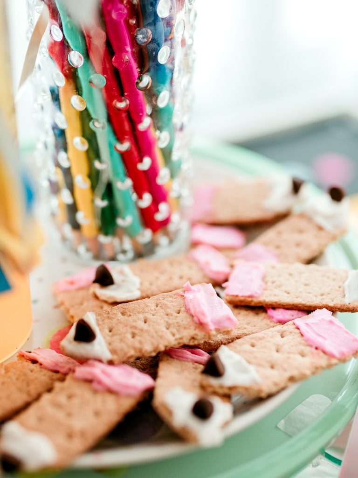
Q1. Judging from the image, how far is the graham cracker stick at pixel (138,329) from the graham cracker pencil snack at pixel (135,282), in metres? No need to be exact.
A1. Approximately 0.07m.

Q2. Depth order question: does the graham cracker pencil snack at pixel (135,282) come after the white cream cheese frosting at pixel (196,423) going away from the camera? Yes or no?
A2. yes

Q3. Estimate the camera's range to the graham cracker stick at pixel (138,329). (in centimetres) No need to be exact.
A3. 51cm from the camera.

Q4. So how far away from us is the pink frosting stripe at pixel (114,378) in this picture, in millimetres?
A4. The camera is 485mm from the pink frosting stripe at pixel (114,378).

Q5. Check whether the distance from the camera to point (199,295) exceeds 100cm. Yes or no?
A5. no

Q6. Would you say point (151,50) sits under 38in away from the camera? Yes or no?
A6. yes

